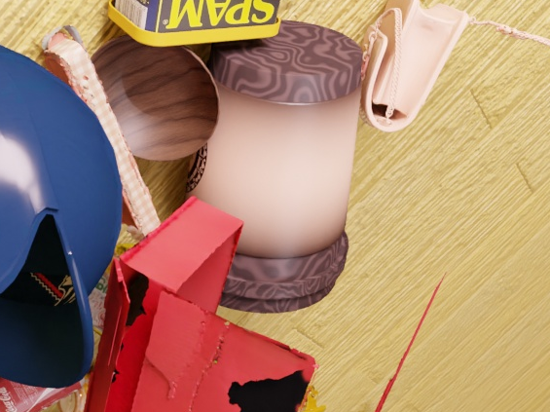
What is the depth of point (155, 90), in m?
0.740
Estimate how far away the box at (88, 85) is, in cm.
73.4
